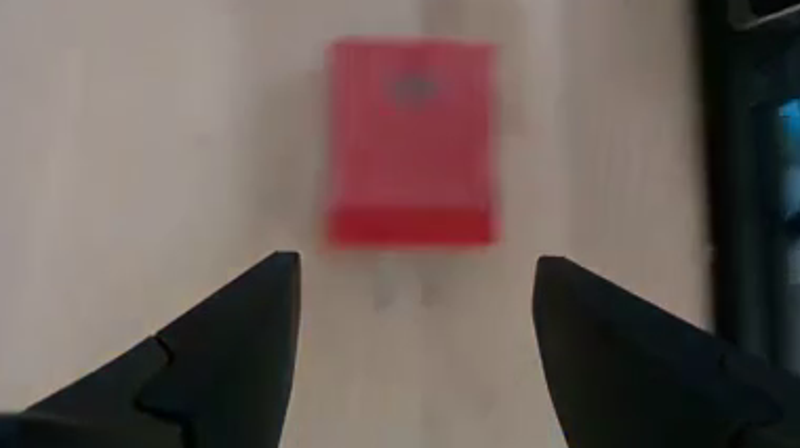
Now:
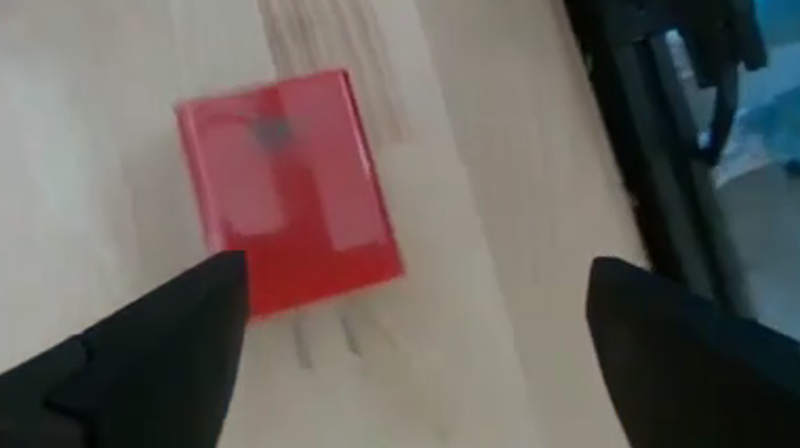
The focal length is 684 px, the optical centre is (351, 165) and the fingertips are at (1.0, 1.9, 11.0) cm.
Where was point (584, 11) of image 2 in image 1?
[714, 63]
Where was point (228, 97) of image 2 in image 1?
[380, 52]
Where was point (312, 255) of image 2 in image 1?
[420, 204]
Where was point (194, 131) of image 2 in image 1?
[343, 72]
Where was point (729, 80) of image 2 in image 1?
out of view
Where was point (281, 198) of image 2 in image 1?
[402, 148]
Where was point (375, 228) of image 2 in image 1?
[479, 195]
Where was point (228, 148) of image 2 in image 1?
[370, 93]
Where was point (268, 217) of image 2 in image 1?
[388, 161]
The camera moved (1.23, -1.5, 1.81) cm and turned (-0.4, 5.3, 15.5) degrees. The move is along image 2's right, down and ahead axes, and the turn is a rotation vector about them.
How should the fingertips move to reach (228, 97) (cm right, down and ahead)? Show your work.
Same point in image 1: (380, 52)
Lens distortion: small
Corrected for the turn = (380, 52) rotated by (0.4, -5.3, -15.5) degrees = (285, 52)
Parallax in x = 285 - 228 = 57 px
Pixels from centre = 285 - 351 = -66 px
Depth = (focal length * move right - pixels from centre * move ahead) / parallax = (684 * 1.23 - (-66) * 1.81) / 57 = (841.32 - (-119.46)) / 57 = 960.78 / 57 = 16.9 cm
Right of the camera = (x - centre x) * depth / focal length = (228 - 351) * 16.9 / 684 = -3.0 cm
Down from the camera = (y - centre y) * depth / focal length = (97 - 165) * 16.9 / 684 = -1.7 cm
From the fingertips = (right, down, depth) - fingertips = (-3.0, -1.7, 16.9) - (1.0, 1.9, 11.0) = (-4.0, -3.6, 5.9) cm
Between the fingers? no
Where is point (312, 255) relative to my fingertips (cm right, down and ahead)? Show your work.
Same point in image 1: (420, 204)
Lens distortion: small
Corrected for the turn = (420, 204) rotated by (0.4, -5.3, -15.5) degrees = (364, 188)
Parallax in y = 188 - 255 = -67 px
Pixels from centre = 188 - 165 = 23 px
Depth = (focal length * move down - pixels from centre * move ahead) / parallax = (684 * (-1.5) - 23 * 1.81) / (-67) = (-1026 - 41.63) / (-67) = -1067.63 / (-67) = 15.9 cm
Right of the camera = (x - centre x) * depth / focal length = (312 - 351) * 15.9 / 684 = -0.9 cm
Down from the camera = (y - centre y) * depth / focal length = (255 - 165) * 15.9 / 684 = 2.1 cm
From the fingertips = (right, down, depth) - fingertips = (-0.9, 2.1, 15.9) - (1.0, 1.9, 11.0) = (-1.9, 0.2, 4.9) cm
Between the fingers? no
